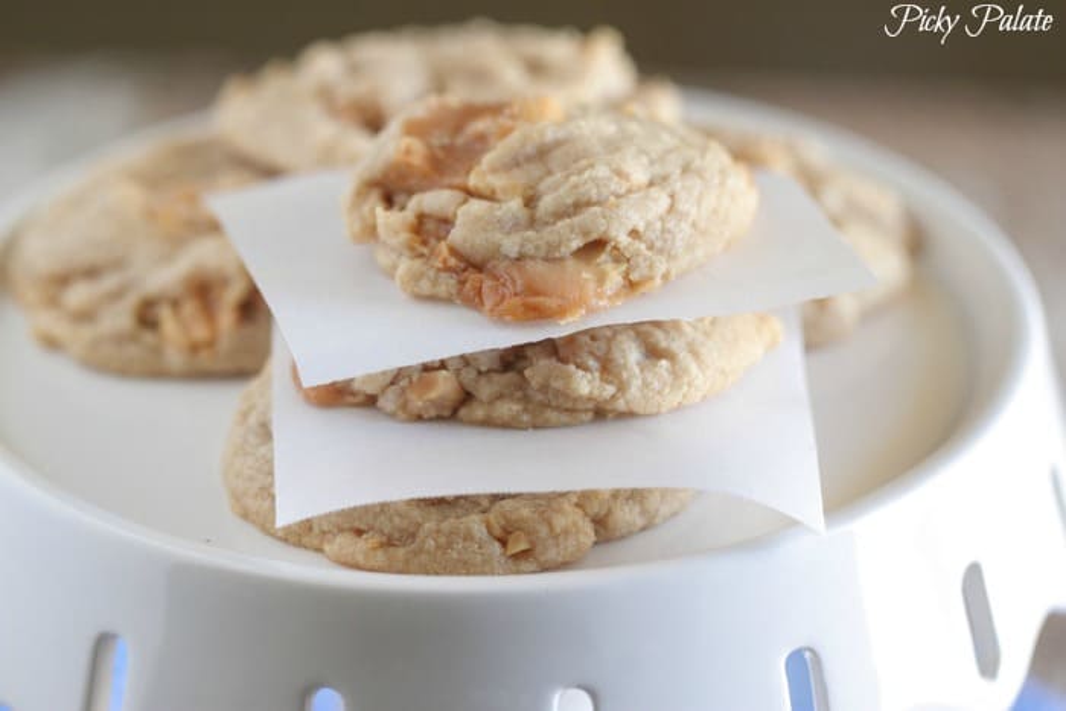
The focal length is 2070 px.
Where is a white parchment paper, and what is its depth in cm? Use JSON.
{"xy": [414, 332], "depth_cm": 37.1}
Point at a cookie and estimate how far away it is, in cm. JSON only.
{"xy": [568, 373], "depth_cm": 37.3}
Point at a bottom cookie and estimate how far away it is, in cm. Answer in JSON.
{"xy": [437, 518], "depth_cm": 37.3}
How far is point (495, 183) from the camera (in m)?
0.382
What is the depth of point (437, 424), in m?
0.379
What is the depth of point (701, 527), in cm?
38.5
